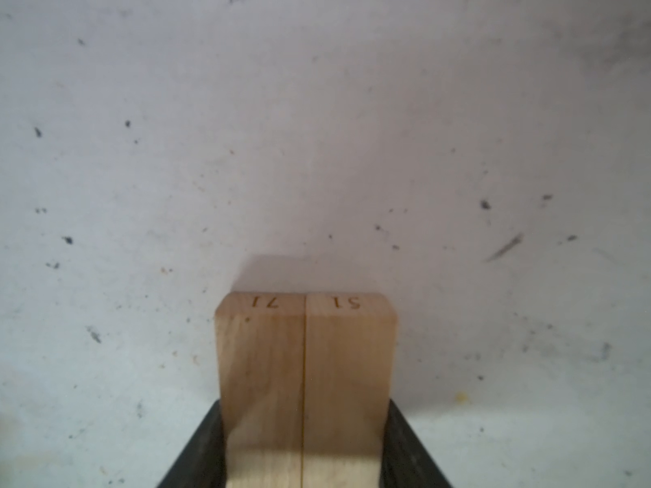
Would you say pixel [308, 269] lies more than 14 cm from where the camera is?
No

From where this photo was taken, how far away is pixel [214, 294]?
8.4 cm

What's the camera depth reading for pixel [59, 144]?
7.3 cm

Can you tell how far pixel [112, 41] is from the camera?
6.9 cm

